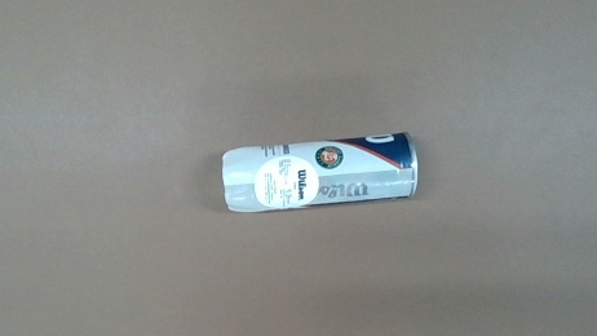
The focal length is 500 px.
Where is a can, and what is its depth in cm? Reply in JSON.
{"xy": [268, 177], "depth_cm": 54.6}
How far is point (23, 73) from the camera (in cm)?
61.5
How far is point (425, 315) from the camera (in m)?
0.636
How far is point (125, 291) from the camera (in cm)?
64.5
